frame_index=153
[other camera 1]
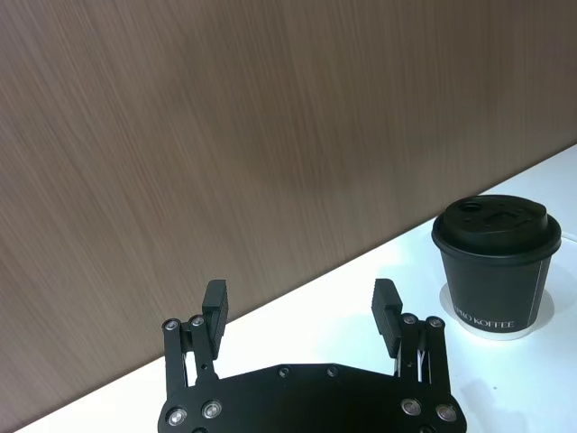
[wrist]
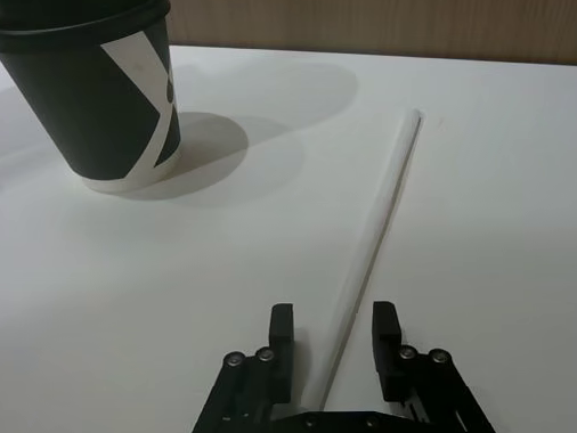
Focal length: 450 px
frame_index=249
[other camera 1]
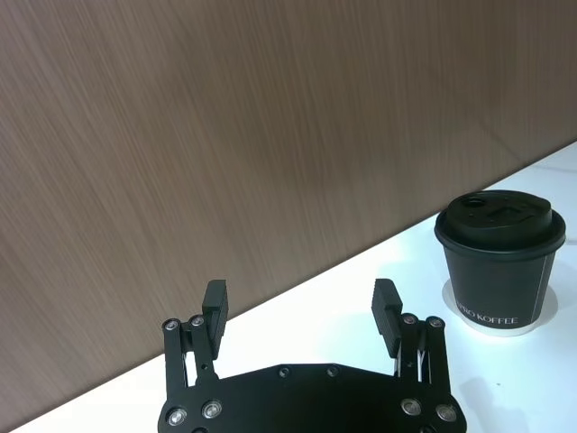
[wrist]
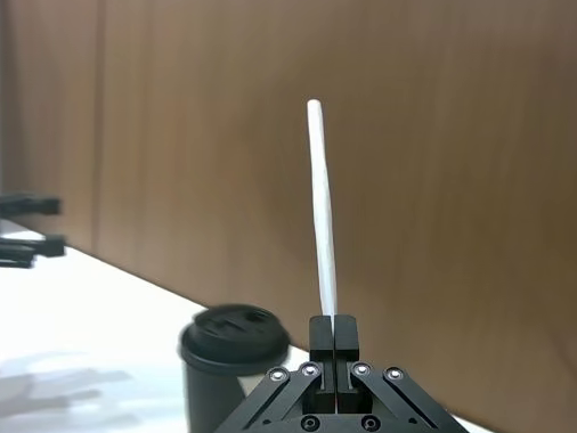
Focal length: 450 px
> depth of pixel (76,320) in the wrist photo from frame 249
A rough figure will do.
57 cm
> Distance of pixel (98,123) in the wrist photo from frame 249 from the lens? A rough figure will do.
75 cm
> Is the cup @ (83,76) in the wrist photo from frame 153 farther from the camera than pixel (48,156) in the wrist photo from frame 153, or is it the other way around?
pixel (48,156) in the wrist photo from frame 153
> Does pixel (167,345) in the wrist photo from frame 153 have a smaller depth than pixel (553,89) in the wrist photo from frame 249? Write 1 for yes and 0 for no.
1
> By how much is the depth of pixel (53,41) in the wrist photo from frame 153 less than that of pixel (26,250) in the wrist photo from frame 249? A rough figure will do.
18 cm
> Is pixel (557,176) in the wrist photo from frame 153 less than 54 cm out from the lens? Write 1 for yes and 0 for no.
1
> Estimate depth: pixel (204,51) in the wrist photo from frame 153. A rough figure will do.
40 cm
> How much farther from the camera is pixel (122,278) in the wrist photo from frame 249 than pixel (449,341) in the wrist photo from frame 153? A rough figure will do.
55 cm
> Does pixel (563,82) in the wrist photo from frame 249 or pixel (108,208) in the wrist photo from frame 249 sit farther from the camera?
pixel (108,208) in the wrist photo from frame 249
